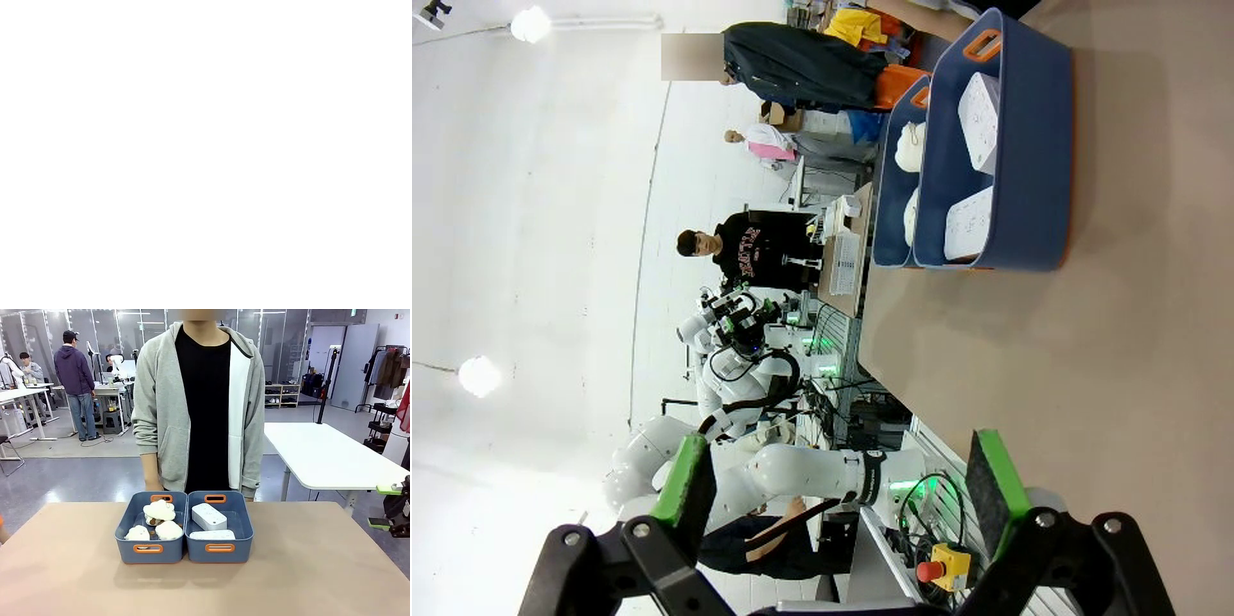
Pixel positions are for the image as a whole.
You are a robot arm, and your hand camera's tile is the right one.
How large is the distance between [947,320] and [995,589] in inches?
24.60

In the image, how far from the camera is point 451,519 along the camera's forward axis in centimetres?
257.8

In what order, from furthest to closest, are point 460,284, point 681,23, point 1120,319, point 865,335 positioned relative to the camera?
1. point 681,23
2. point 460,284
3. point 865,335
4. point 1120,319

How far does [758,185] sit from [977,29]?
5.296m

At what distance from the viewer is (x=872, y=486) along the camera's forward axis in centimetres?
97.0

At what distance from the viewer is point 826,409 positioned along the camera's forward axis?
7.153 feet

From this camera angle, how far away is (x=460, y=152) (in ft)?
12.263

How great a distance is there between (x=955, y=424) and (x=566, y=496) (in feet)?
13.764

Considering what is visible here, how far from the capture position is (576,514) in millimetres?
3347

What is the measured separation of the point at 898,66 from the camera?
74.25 inches

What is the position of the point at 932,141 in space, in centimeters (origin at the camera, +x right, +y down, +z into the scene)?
(13.9, -22.3, 55.9)

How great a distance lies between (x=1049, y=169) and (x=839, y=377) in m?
1.733

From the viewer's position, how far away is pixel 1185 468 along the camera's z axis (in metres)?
0.240

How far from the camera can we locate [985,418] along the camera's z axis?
538mm

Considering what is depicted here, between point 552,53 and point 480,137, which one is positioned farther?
point 552,53

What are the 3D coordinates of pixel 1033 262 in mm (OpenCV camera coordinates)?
(198, -51, 411)

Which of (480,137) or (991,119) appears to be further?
(480,137)
